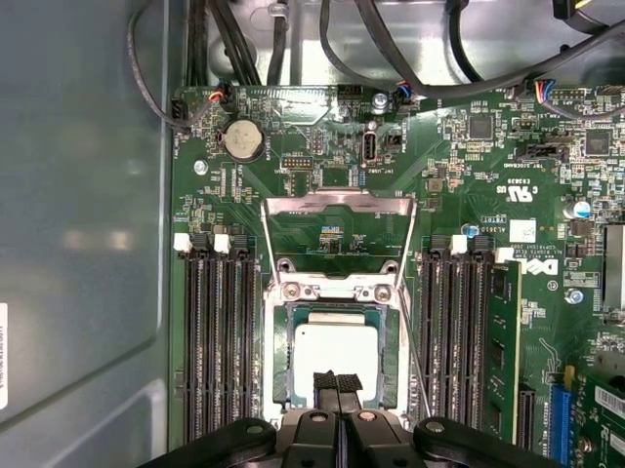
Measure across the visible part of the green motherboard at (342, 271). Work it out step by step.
Actual span ≈ 22.3 cm
Endpoints: (172, 266), (602, 279)
Apparent span = √((602 − 172)² + (279 − 266)²) = 430 px
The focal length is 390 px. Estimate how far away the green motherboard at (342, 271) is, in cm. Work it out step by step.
Depth = focal length × actual span ÷ apparent span = 390 × 22.3 ÷ 430 = 20.2 cm
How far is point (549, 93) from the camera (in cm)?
18.0
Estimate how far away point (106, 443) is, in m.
0.160
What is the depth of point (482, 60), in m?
0.210
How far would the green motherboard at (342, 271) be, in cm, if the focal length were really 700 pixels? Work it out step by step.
Depth = focal length × actual span ÷ apparent span = 700 × 22.3 ÷ 430 = 36.3 cm
